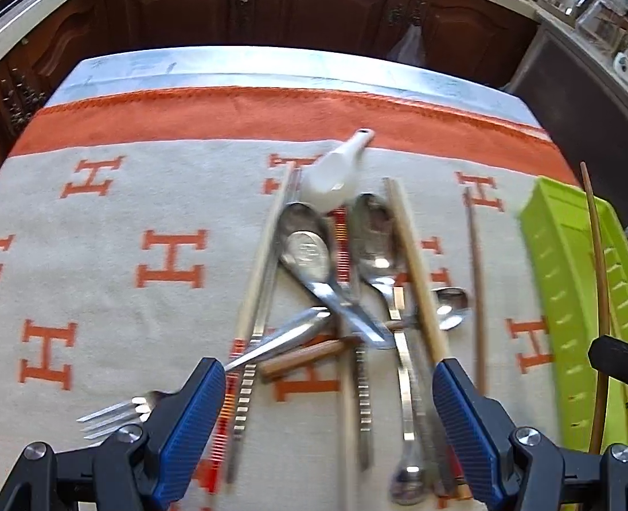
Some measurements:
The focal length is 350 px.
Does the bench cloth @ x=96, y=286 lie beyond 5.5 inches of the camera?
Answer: yep
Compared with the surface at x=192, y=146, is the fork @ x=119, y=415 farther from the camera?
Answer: nope
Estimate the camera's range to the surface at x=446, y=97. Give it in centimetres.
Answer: 40.0 centimetres
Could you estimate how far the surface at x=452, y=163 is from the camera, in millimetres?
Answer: 320 millimetres
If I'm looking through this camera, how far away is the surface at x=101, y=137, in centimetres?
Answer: 27.6 centimetres
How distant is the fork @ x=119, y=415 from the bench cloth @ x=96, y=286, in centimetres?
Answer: 8.7 centimetres
